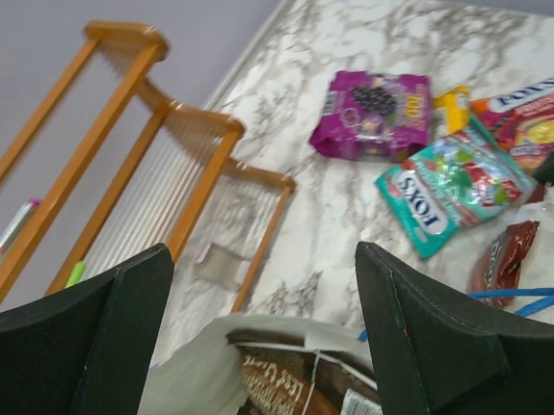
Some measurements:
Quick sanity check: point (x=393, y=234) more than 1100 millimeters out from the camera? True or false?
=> False.
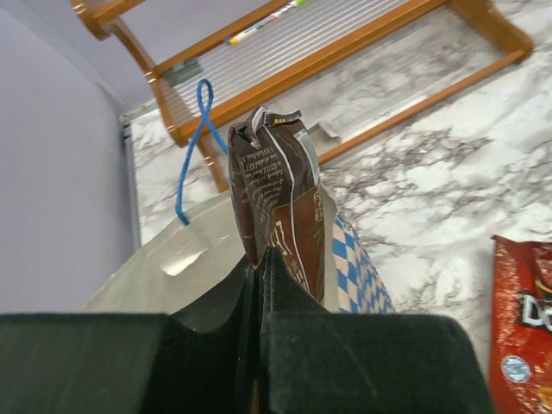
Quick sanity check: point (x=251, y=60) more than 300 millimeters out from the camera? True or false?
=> True.
